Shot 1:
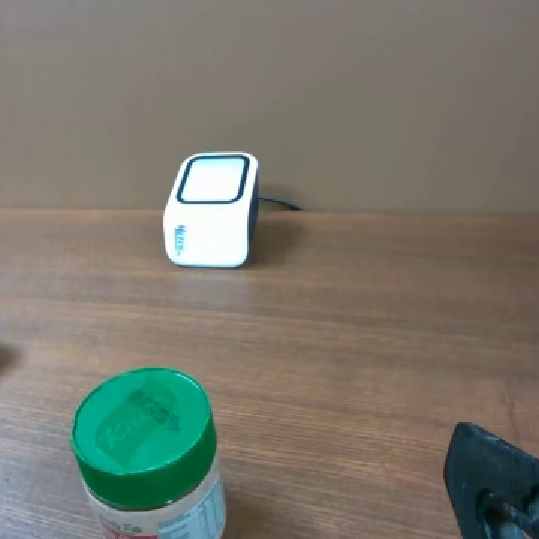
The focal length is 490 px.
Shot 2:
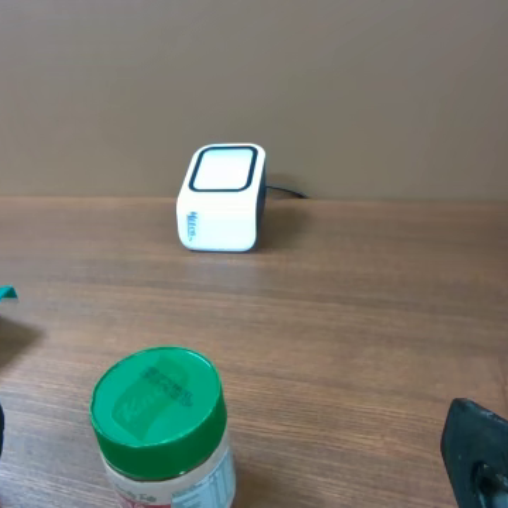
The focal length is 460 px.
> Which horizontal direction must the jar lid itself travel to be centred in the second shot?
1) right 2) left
1
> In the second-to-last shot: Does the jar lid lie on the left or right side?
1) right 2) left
2
